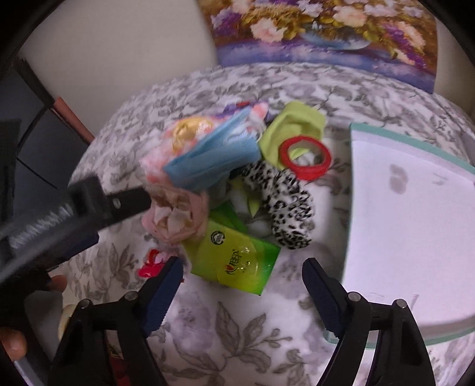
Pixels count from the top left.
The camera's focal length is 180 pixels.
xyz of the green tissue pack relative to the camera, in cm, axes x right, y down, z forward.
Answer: (-0.5, 4.2, 14.2)
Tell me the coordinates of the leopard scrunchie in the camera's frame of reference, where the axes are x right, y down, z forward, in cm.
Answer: (3.3, -0.3, 13.4)
